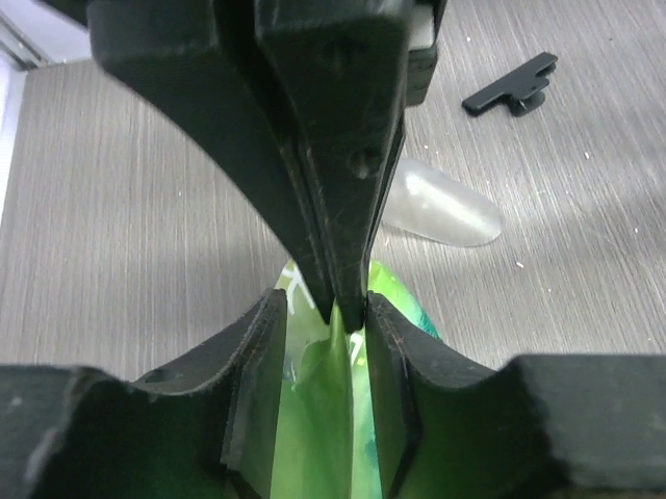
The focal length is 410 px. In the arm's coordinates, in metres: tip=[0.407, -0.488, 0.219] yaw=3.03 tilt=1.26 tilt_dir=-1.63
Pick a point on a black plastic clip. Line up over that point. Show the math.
Black plastic clip: pixel (518, 88)
Where the gripper would land: (324, 301)
Gap right in the picture: about 0.154 m
Gap up in the picture: about 0.241 m
Picture right, in the arm's axes = (cos(yaw), sin(yaw)) = (cos(3.03), sin(3.03)) = (-0.994, 0.111)
Picture up, in the arm's axes = (-sin(yaw), cos(yaw)) = (-0.111, -0.994)
Move = gap right * picture right + gap up * picture up = 0.154 * (-0.994, 0.111) + 0.241 * (-0.111, -0.994) = (-0.180, -0.222) m
Target = tip + move = (0.407, -0.488) + (-0.180, -0.222) = (0.227, -0.710) m
Distance to move = sqrt((-0.180)^2 + (-0.222)^2) = 0.286 m
Already lined up (within 0.02 m)? 0.286 >= 0.02, so no
